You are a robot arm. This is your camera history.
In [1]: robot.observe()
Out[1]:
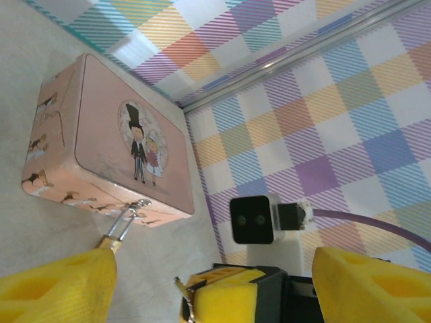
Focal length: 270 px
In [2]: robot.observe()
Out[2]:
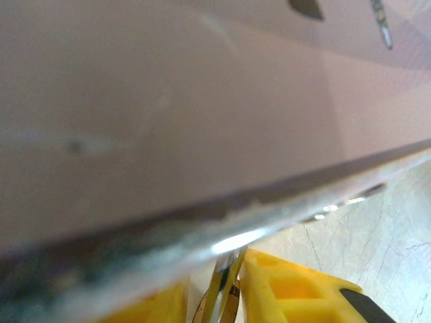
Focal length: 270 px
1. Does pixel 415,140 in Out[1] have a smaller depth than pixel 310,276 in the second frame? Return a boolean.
false
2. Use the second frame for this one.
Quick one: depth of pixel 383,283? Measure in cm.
20.4
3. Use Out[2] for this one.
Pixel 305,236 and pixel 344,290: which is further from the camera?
pixel 305,236
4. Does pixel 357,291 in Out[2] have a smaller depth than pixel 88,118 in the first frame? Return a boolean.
true
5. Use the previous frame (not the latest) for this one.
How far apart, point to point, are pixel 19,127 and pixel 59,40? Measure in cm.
19.7
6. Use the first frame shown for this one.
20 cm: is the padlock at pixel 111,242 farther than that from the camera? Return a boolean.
true
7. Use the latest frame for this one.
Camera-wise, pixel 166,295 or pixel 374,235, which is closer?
pixel 166,295
